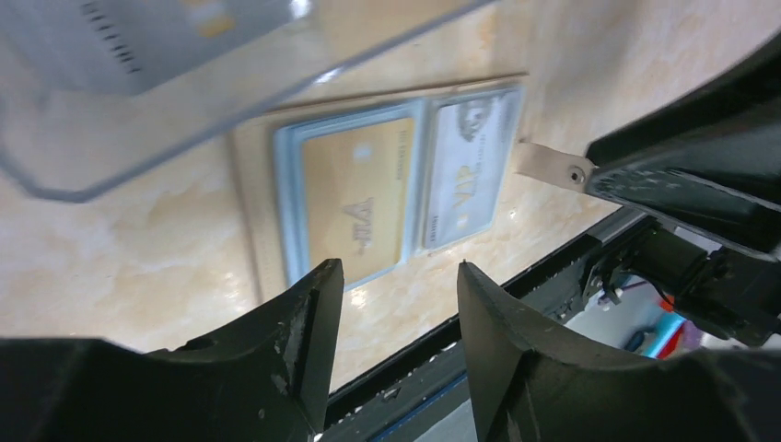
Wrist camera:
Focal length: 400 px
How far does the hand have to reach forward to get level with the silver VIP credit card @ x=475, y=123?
Approximately 87 mm.
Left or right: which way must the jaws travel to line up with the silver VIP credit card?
Right.
